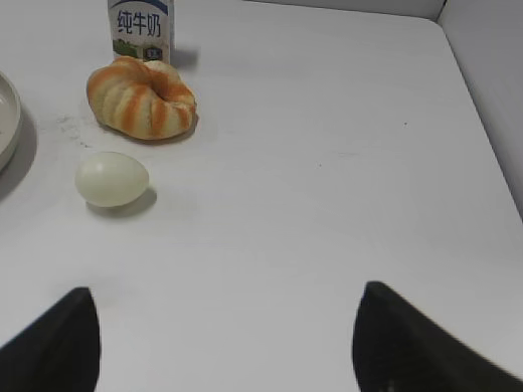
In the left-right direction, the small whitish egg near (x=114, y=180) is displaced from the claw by 8.8 centimeters left.
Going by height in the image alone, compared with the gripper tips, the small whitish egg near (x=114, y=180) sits higher.
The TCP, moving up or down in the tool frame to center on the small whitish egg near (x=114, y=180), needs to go 5.9 centimeters down.
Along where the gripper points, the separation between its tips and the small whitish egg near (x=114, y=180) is 27.6 centimeters.
